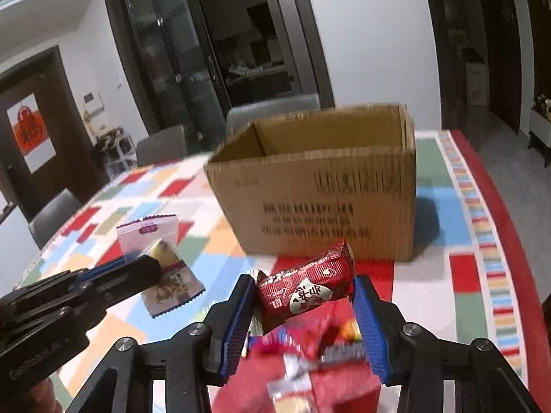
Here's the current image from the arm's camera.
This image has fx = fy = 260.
<question>Range to the cardboard box @ (298, 182) in centimeters? A rough figure will do.</question>
<answer>25 cm</answer>
<question>Let me know whether the red foil snack packet @ (294, 291) exceeds 5 cm in width.</question>
<answer>No</answer>
<question>In the real world, how long is the red foil snack packet @ (294, 291) in centimeters? A rough figure will do.</question>
<answer>5 cm</answer>
<question>Please report the distance between the lens and the red foil snack packet @ (294, 291). Use centimeters. A rough figure will do.</question>
<answer>12 cm</answer>
<question>What's the length of the vector from the red foil snack packet @ (294, 291) to the cardboard box @ (298, 182) in centimeters? A rough figure will do.</question>
<answer>15 cm</answer>
